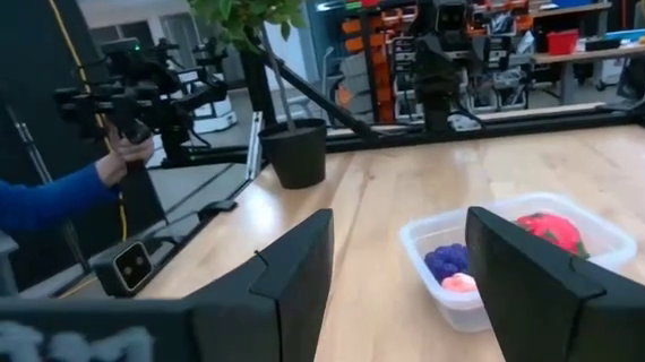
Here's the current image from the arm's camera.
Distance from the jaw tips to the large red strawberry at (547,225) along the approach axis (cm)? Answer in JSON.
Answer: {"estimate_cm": 19.1}
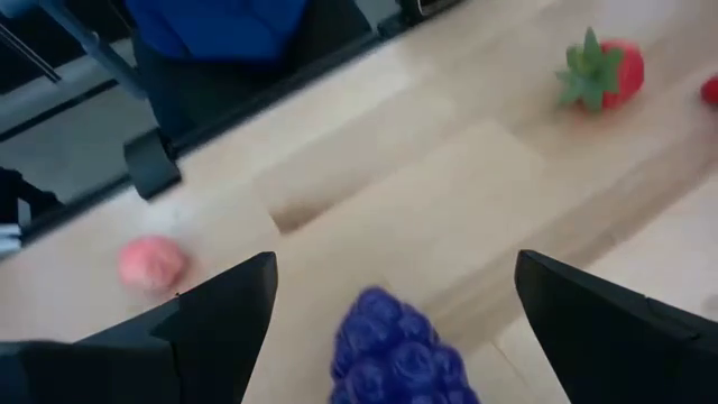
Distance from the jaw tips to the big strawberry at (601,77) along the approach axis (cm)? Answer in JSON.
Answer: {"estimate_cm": 8.6}
